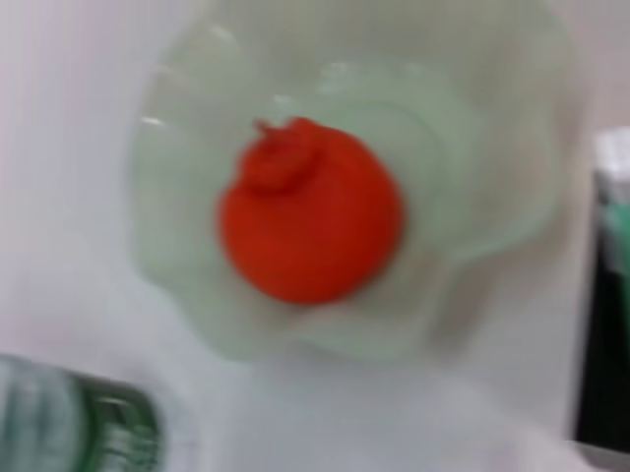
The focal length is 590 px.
Please estimate how far the spot at pixel <61, 158> lies from the spot at pixel <125, 77>. Report lengths in centimeters.
about 7.1 cm

Please estimate how far the spot at pixel <105, 39> lies from the spot at pixel <268, 324>. Report lengths in centimeters.
about 28.1 cm

Please estimate how far the spot at pixel <101, 124> lies from the spot at pixel <270, 93>. Report lengths in centimeters.
about 13.7 cm

Determine the additional camera distance of the spot at pixel <125, 77> over the spot at pixel <268, 324>. Report lengths in centimeters.
about 14.6 cm

closest to cam between the spot at pixel <101, 124> and the spot at pixel <270, 93>?
the spot at pixel <270, 93>

Say whether the spot at pixel <61, 158> is located less than 100 cm from the camera that shot this.
yes

What is the depth value of the spot at pixel <36, 189>? Report lengths in centimeters.
about 41.3 cm

How far back from the lens is the spot at pixel <105, 39>? Report lengths in centimeters.
about 43.6 cm

